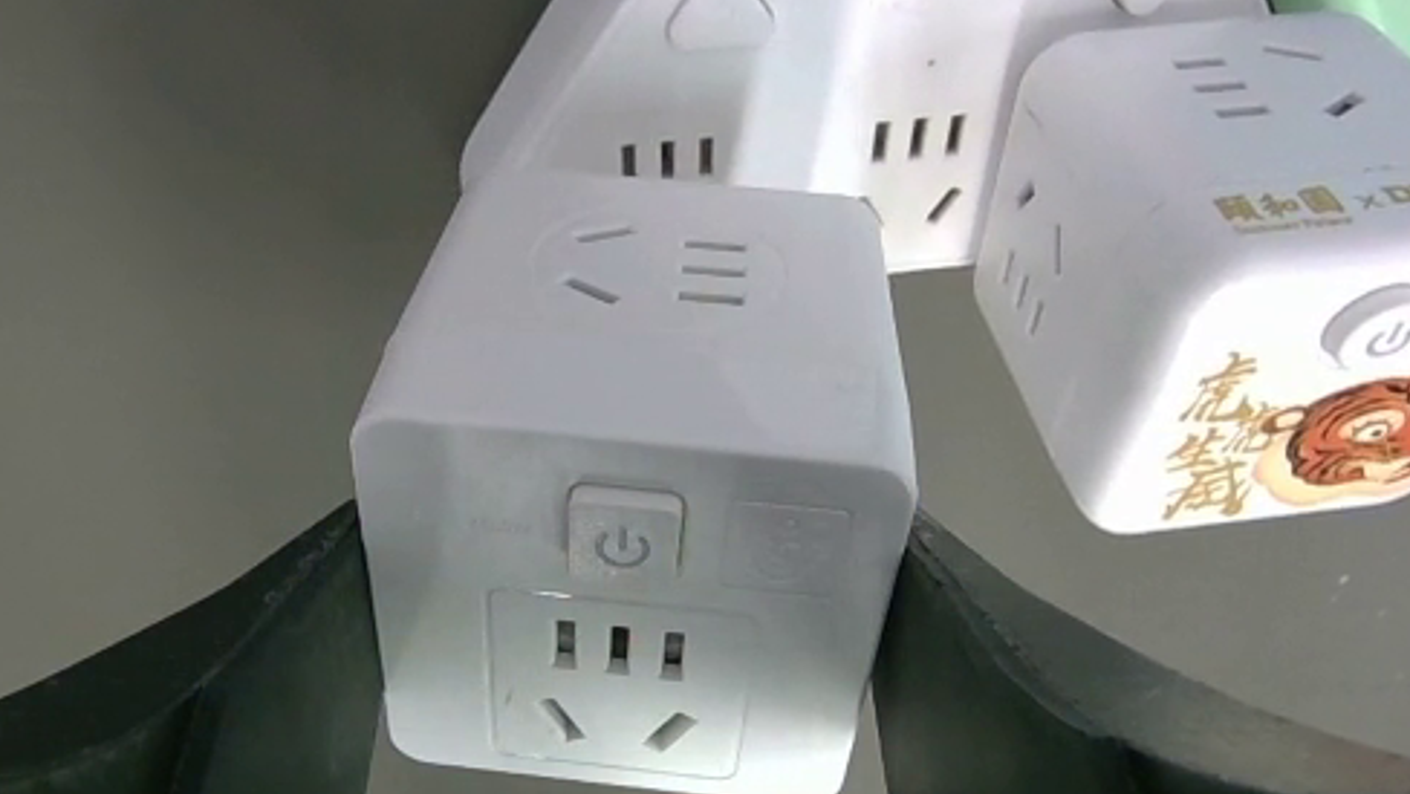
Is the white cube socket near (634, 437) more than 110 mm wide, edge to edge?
no
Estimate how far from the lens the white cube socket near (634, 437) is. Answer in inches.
4.4 in
